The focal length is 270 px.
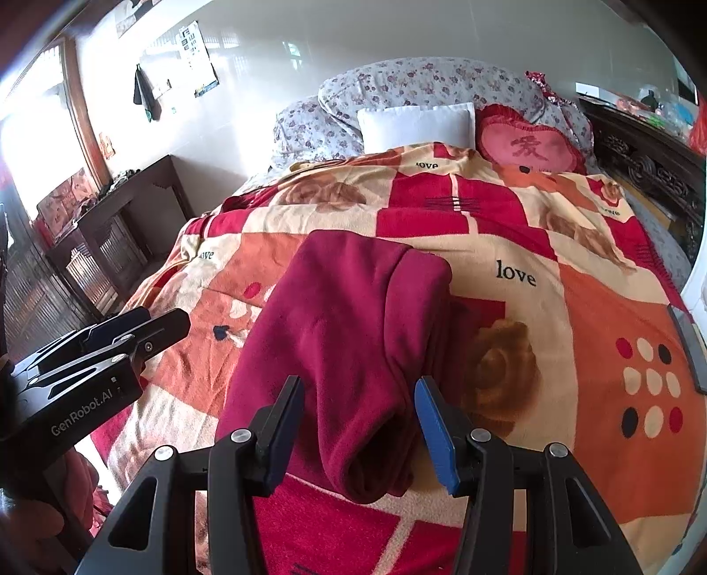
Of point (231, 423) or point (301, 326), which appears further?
point (301, 326)

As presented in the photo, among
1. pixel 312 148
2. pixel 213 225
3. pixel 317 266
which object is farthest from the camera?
pixel 312 148

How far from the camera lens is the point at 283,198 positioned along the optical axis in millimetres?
519

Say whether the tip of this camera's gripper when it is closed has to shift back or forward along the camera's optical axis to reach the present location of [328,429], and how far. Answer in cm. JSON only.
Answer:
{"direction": "forward", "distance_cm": 3.4}

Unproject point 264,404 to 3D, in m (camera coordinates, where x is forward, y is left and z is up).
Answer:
(0.195, 0.070, -0.070)

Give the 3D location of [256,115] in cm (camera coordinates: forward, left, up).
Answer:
(109.6, 53.0, 105.5)

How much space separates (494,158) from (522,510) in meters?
0.937

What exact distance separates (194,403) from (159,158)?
1928 mm

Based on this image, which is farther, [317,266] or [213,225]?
[213,225]

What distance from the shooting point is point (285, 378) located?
20.8 cm

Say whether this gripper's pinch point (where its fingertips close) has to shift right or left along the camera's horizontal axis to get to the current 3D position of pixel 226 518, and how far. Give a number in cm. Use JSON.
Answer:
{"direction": "left", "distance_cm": 3.1}

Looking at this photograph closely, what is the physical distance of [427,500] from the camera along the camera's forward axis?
0.170 m

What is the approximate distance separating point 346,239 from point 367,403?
0.201 m

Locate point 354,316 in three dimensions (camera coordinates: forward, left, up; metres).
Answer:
(0.239, 0.001, -0.002)

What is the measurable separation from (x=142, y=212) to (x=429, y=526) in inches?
96.84

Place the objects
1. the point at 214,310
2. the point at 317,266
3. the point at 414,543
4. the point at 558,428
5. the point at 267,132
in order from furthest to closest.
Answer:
1. the point at 267,132
2. the point at 214,310
3. the point at 317,266
4. the point at 558,428
5. the point at 414,543

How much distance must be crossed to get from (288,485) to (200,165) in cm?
183.5

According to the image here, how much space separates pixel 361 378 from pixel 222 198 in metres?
1.803

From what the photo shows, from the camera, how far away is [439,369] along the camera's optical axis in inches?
8.15

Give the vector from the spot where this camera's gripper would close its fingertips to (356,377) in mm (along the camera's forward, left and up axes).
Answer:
(63, 1, -9)

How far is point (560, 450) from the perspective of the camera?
60 millimetres

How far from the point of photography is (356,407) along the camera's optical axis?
0.570 feet

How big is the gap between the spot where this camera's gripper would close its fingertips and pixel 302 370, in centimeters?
9.3

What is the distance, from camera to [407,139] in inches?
28.44

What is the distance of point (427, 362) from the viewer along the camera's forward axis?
203mm

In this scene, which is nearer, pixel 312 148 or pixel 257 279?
pixel 257 279

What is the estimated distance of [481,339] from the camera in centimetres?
25.7
